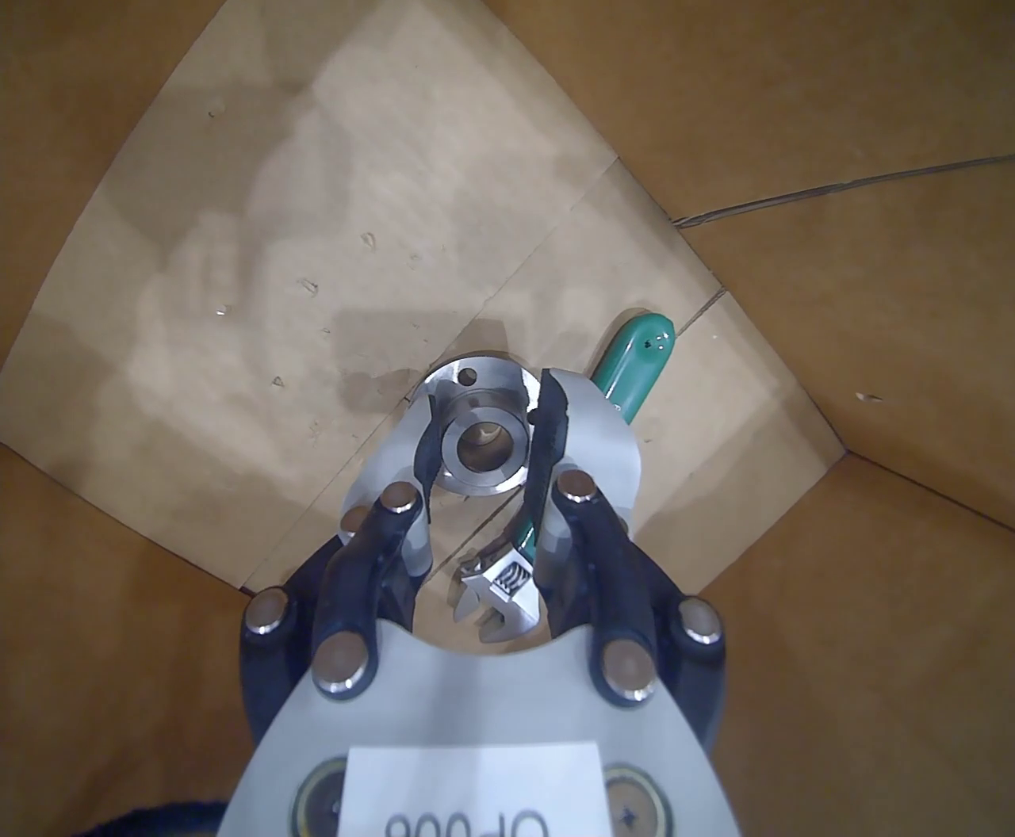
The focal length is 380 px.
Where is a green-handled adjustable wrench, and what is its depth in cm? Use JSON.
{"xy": [498, 582], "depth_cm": 16.2}
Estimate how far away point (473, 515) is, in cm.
16.1
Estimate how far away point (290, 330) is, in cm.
13.0
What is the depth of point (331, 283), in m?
0.127
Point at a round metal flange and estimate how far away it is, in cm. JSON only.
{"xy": [484, 396], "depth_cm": 13.4}
